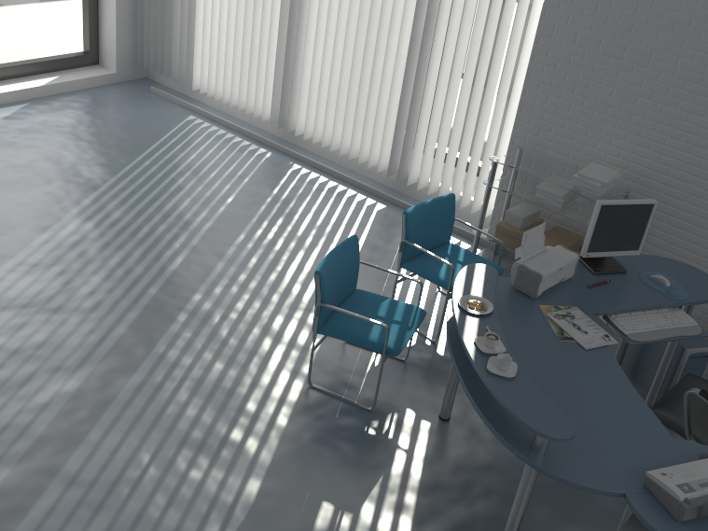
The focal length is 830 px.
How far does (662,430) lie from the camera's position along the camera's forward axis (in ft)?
10.9

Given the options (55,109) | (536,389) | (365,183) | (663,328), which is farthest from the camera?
(55,109)

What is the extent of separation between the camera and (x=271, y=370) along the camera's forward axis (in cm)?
455

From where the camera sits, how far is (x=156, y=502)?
365 cm

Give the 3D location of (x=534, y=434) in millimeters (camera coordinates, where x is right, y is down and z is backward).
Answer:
(699, 655, -3206)

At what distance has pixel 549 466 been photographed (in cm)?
306

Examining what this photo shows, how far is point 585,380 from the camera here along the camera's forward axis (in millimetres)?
3563

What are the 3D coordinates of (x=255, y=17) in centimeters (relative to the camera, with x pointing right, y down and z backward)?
(-84, -211, -702)

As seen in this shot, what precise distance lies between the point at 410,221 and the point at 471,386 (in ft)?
5.57

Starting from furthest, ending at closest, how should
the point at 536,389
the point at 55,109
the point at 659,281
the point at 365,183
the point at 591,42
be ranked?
the point at 55,109 > the point at 365,183 > the point at 591,42 > the point at 659,281 > the point at 536,389

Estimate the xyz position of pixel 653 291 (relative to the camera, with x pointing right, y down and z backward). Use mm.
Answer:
(1580, 138, -4340)

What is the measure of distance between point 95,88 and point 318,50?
97.6 inches

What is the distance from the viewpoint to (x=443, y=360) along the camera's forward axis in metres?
4.85

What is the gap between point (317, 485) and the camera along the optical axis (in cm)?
386

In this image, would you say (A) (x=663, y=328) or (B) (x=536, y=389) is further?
(A) (x=663, y=328)

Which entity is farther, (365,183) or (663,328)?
(365,183)

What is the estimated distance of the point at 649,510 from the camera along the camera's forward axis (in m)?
2.93

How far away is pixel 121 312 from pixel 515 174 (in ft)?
9.13

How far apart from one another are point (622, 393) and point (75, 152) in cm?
481

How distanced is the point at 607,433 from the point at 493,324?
0.65 metres

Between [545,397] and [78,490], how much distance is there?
2.05m

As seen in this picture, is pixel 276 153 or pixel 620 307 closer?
pixel 620 307

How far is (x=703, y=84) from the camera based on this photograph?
4.88m
